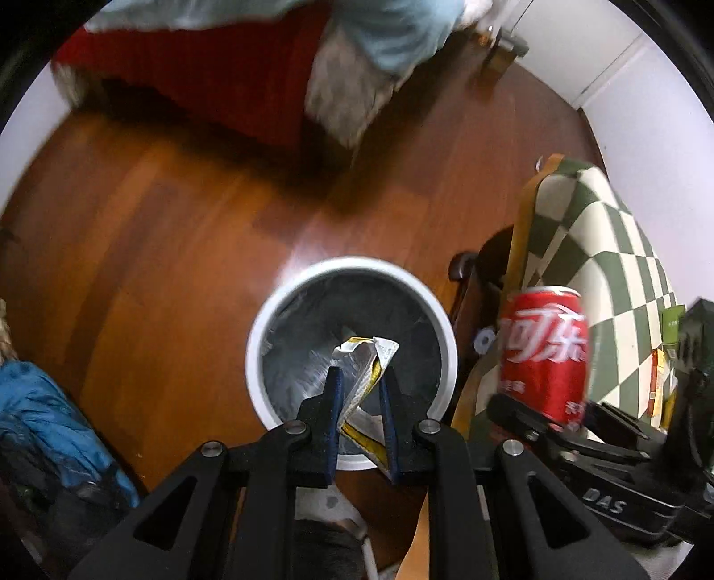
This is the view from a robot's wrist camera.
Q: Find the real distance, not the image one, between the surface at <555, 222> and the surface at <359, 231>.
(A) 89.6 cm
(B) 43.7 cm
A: B
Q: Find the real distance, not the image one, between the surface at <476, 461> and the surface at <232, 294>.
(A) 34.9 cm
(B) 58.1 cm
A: B
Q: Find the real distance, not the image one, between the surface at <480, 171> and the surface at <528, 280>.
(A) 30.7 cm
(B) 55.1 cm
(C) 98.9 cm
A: B
